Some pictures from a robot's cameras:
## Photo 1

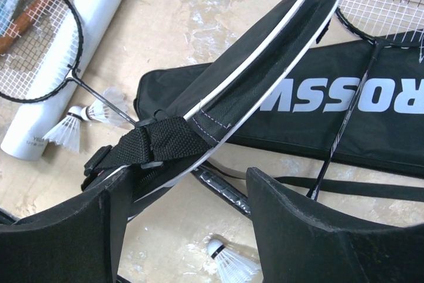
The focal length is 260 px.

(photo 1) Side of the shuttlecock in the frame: left.
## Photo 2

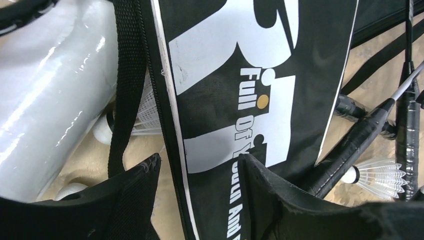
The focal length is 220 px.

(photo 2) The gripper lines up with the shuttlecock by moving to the right.
